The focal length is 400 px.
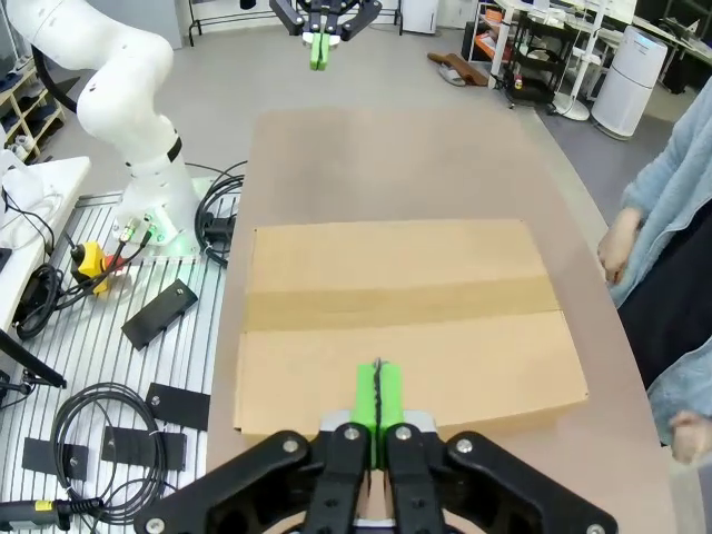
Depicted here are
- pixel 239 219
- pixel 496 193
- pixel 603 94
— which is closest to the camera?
pixel 239 219

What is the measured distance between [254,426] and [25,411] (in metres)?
0.586

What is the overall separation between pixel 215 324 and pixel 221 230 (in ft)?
0.627

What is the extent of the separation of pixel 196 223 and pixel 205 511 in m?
0.763

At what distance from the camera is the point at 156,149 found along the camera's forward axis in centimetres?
61.7

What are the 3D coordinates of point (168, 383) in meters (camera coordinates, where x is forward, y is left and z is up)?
(0.599, 0.314, -0.179)

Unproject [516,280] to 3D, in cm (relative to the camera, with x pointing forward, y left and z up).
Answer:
(43.4, -18.5, -0.6)

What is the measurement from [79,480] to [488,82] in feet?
10.794

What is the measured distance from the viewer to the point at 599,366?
478 millimetres

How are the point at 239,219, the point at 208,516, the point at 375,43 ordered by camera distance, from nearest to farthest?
the point at 208,516 < the point at 239,219 < the point at 375,43

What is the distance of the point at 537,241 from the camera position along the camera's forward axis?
0.608 metres

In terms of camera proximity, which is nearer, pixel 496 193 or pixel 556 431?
pixel 556 431

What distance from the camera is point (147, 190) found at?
0.677 m

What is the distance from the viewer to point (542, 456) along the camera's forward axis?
1.340 feet

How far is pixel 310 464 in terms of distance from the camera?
96mm

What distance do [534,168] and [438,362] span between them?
54.2cm

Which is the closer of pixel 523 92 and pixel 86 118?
pixel 86 118

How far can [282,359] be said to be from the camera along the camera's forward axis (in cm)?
37.0

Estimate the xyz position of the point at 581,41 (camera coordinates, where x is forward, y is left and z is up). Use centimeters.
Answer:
(230.0, -171.6, 178.5)

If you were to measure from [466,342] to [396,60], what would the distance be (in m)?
3.160

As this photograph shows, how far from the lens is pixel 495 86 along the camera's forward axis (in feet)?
9.035

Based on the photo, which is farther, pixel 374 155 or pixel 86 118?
pixel 374 155

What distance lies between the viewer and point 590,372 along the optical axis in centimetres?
47.3
